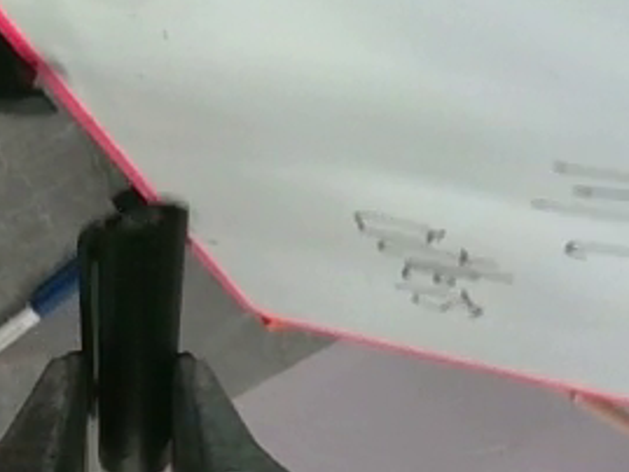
How far is point (459, 234) from me, looking through this camera? Tell me briefly.
About 369 millimetres from the camera.

Need the farther of point (464, 160) and point (330, 31) from the camera. Tell me briefly.
Farther: point (464, 160)

Who is nearer to the camera, point (47, 33) or point (10, 120)? Answer in a sentence.
It's point (47, 33).

Depth of point (249, 288) from the viewer? Tell me briefly.
Estimated at 540 millimetres.

Tell me the distance between the camera and point (258, 146). Answer in a sentence.
It's roughly 338 millimetres from the lens.

